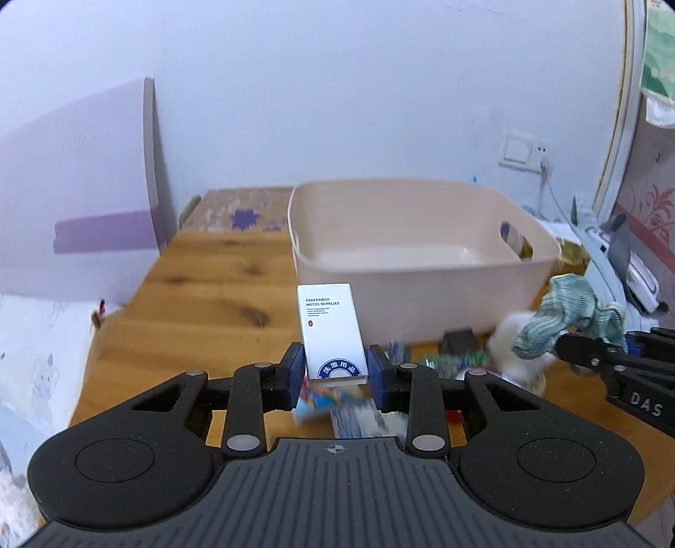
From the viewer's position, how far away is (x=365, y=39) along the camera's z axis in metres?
0.492

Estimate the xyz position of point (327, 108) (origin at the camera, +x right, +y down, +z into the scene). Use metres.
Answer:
(-0.017, -0.342, 0.583)

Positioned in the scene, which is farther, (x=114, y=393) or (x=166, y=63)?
(x=166, y=63)

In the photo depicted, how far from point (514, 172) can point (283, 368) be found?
779 millimetres

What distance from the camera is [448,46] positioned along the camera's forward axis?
49.3cm

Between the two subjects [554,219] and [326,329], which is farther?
[554,219]

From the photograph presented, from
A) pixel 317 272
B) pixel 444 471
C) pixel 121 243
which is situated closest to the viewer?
pixel 444 471

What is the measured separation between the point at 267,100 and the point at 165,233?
39.0 centimetres

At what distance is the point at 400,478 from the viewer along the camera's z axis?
0.163 ft

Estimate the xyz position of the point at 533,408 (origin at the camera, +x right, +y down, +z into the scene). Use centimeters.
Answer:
(5.5, 3.7, 6.9)

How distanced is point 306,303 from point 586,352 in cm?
17.0

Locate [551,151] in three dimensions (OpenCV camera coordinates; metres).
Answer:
(0.554, -0.319, 0.622)

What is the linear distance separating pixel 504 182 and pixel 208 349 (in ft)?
2.414

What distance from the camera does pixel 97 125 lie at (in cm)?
48.9

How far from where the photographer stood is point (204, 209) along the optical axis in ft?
1.962

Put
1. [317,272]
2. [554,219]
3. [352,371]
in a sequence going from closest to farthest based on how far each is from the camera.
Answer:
[352,371] < [317,272] < [554,219]

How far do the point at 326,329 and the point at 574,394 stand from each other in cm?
32.3

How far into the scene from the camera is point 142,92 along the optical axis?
0.479 metres

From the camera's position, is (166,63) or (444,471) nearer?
(444,471)

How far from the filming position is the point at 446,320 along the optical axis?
29.9 centimetres

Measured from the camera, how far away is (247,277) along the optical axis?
16.76 inches

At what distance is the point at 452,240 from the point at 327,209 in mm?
204

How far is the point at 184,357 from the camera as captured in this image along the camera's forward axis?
0.311m
